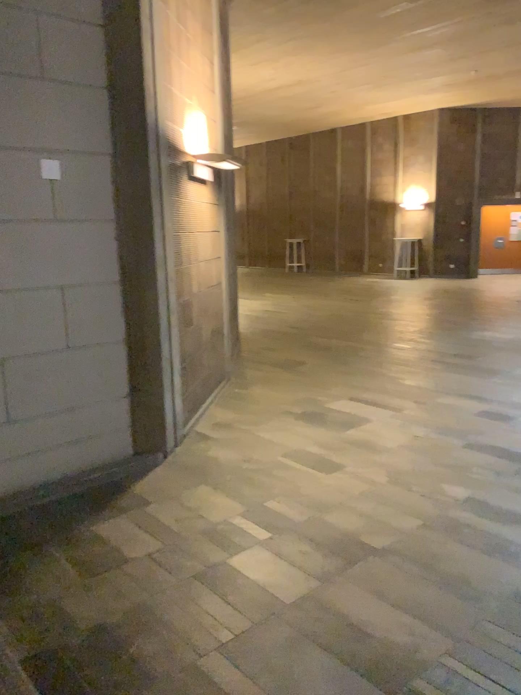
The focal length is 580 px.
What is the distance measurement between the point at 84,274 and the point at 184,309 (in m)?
1.01

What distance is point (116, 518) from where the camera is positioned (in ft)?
10.5

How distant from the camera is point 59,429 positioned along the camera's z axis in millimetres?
3711

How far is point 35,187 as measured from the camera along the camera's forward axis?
11.1 ft

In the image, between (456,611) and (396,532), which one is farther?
(396,532)

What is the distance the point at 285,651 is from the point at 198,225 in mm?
3385

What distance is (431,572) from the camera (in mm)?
2648

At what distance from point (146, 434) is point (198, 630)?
1.90 m

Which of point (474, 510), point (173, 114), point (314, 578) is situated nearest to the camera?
point (314, 578)

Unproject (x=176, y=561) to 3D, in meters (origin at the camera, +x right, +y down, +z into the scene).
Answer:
(-0.40, 1.07, 2.79)

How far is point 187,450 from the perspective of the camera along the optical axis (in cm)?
419

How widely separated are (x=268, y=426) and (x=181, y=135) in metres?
2.43

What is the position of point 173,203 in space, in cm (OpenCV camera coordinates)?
(-64, -101, 429)

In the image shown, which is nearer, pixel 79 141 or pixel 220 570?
pixel 220 570

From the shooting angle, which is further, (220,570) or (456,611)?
(220,570)

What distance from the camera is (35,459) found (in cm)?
362

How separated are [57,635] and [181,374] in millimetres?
2373

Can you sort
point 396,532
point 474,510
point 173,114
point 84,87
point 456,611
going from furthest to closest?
point 173,114
point 84,87
point 474,510
point 396,532
point 456,611

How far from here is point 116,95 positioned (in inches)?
143

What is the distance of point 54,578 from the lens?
2.67 metres

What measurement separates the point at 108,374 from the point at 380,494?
1.93m

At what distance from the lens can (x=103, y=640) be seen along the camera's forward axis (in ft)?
7.42

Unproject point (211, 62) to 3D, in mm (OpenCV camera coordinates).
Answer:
(-386, -2241, 4660)
